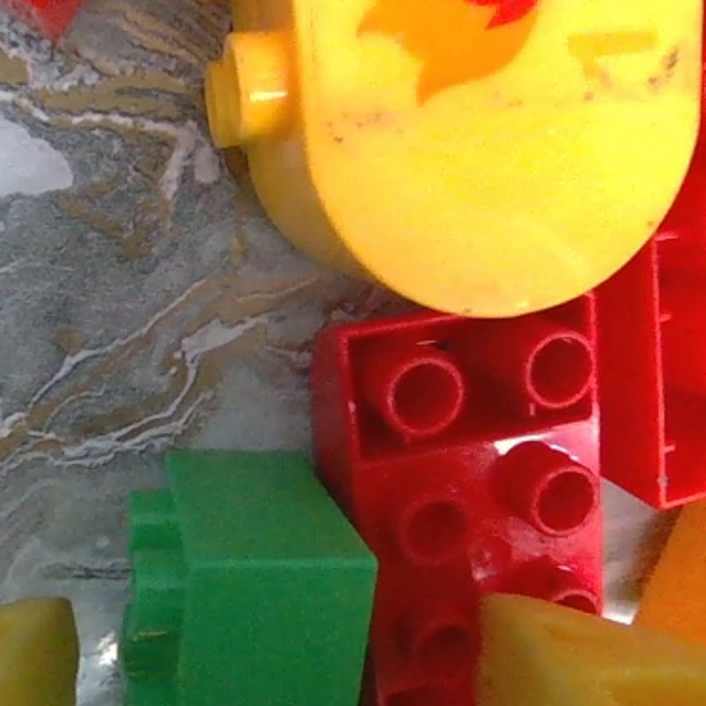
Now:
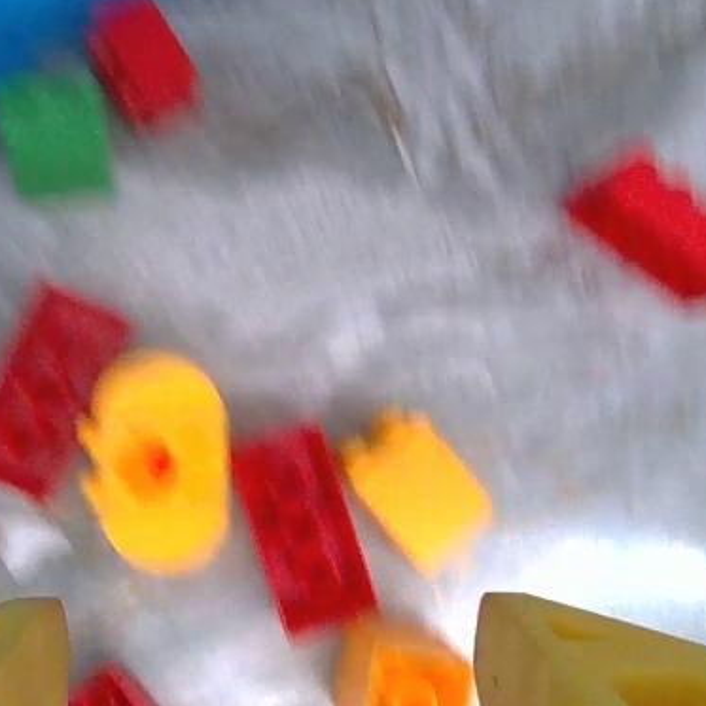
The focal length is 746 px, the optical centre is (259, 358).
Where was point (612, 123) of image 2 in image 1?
out of view
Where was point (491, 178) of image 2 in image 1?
out of view
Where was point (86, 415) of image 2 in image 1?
out of view
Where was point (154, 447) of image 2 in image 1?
out of view
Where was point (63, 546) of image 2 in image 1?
[58, 187]
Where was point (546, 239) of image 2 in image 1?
out of view
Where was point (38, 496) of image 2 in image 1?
out of view
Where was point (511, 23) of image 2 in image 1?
out of view
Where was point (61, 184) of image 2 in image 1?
out of view
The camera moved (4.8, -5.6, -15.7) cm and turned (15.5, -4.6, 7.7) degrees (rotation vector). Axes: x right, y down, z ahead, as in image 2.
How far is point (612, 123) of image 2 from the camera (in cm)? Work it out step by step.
In image 1: out of view, so can't triangulate
Estimated depth ≈ 28.4 cm
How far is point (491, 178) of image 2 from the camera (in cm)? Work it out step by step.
In image 1: out of view, so can't triangulate
Estimated depth ≈ 27.7 cm
